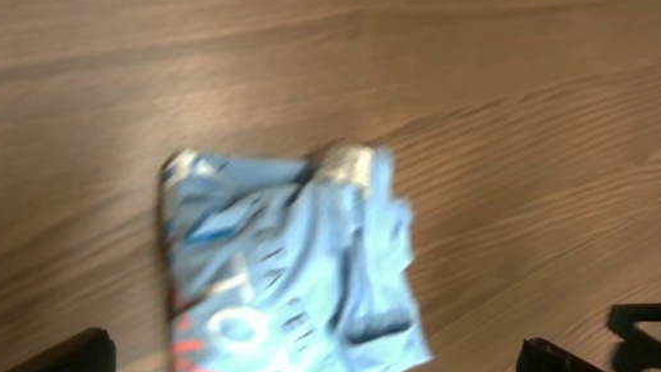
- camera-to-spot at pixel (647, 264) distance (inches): 22.7
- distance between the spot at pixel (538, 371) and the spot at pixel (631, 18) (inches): 24.3
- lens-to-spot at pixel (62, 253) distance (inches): 10.6
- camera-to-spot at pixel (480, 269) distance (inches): 17.3
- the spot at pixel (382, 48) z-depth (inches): 14.8
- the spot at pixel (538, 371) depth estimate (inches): 3.4
